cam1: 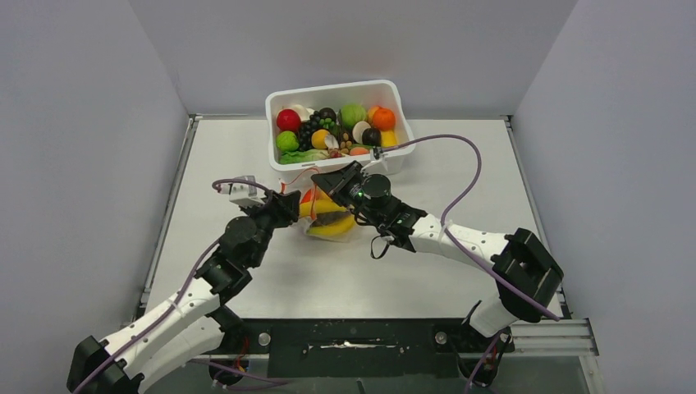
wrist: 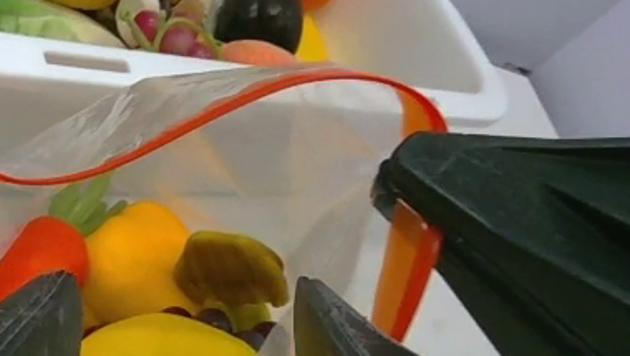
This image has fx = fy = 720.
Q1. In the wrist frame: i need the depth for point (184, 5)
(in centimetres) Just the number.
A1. 41.9

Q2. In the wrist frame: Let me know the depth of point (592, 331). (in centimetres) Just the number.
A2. 16.7

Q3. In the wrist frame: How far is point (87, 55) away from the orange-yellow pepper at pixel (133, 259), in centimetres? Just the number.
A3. 8.7

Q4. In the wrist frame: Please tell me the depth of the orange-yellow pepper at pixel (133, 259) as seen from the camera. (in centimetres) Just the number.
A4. 29.5

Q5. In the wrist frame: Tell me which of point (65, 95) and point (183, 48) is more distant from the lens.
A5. point (183, 48)

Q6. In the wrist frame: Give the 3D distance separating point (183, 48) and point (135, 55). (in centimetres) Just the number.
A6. 6.4

